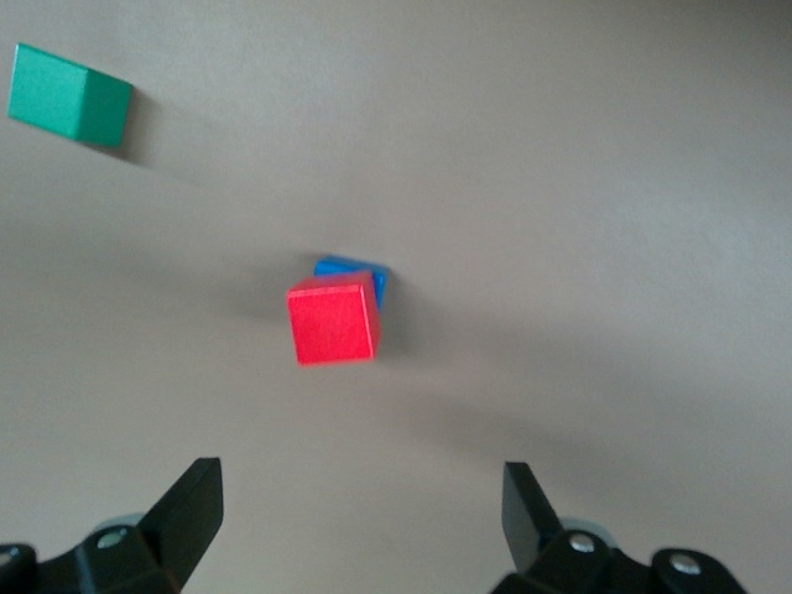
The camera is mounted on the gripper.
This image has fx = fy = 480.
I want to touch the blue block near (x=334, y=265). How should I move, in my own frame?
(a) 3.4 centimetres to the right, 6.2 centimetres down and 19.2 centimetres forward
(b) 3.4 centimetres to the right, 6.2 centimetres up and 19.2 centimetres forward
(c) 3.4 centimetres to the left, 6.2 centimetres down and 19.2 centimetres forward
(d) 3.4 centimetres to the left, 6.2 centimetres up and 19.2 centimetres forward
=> d
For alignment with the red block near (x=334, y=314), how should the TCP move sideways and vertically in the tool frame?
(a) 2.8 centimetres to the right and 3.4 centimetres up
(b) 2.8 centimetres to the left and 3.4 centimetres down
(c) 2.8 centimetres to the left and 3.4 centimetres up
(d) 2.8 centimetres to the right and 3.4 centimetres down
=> c
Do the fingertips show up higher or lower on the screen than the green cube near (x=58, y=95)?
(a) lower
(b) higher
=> a
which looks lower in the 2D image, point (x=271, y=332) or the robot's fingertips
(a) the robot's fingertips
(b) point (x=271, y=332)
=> a
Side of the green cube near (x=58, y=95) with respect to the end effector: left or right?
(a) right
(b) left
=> b
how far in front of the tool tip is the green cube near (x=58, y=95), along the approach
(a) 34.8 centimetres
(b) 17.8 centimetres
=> b
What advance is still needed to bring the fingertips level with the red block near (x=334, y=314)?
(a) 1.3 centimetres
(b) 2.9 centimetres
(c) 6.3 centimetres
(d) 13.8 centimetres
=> d
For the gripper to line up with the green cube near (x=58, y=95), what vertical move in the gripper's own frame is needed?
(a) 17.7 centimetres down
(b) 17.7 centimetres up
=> b
